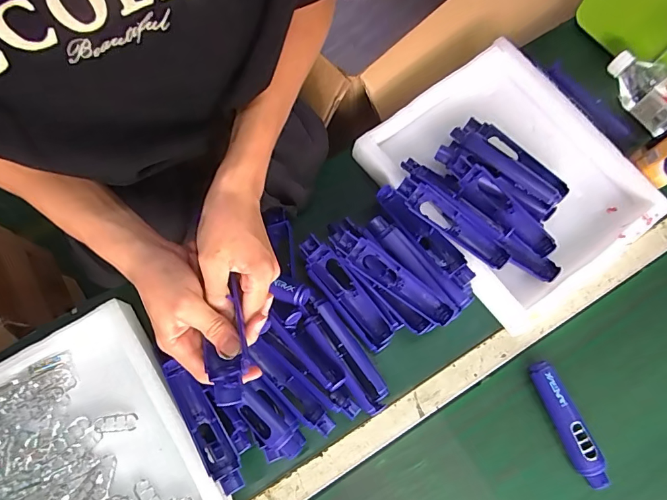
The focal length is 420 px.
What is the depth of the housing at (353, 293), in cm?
57.1
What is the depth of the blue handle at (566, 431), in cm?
55.6
